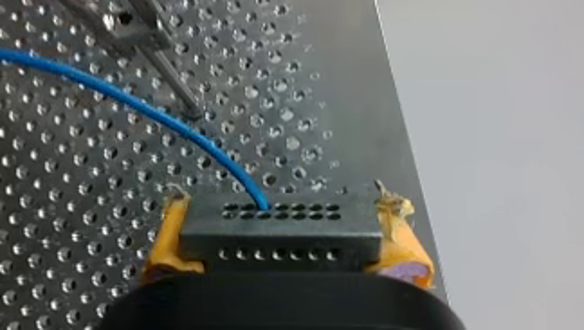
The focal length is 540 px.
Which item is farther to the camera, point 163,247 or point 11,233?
point 11,233

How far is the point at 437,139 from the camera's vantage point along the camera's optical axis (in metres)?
0.368

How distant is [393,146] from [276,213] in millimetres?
259

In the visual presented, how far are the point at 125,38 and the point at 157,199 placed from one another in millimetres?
124

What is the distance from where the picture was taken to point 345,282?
0.086m

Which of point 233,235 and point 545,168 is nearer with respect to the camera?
point 233,235

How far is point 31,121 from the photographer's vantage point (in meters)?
0.375

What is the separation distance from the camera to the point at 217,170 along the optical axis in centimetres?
36.3

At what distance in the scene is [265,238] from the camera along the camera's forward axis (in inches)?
4.28

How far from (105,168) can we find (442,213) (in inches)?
8.96

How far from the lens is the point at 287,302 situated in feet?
0.267

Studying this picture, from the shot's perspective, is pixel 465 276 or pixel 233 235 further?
pixel 465 276

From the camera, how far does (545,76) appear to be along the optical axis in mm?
374

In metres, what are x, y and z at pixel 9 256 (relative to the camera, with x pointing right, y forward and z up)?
(-0.188, 0.357, -0.061)

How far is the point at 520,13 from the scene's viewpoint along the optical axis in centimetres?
38.4

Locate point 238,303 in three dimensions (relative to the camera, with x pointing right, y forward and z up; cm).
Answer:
(-0.8, 8.1, -2.1)

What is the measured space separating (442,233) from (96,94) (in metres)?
0.254

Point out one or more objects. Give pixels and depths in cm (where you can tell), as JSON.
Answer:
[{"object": "post", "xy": [155, 51], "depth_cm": 29.1}, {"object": "black connector", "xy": [278, 231], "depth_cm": 10.9}, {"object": "perforated table", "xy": [8, 260], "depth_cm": 35.7}, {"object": "blue cable", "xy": [215, 154]}]
